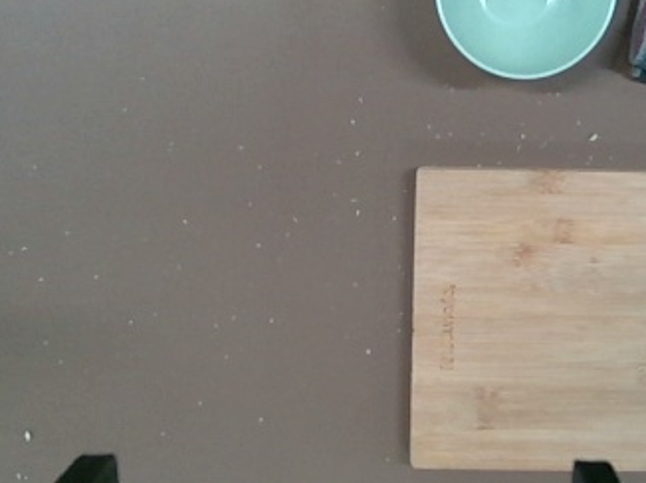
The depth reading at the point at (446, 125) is 0.560 meters.
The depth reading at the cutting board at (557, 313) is 0.567 meters.
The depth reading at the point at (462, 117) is 0.557 meters.
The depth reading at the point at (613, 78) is 0.539 meters.
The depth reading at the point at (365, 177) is 0.574 meters.
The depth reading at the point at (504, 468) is 0.600 meters.
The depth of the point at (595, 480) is 0.135 meters.
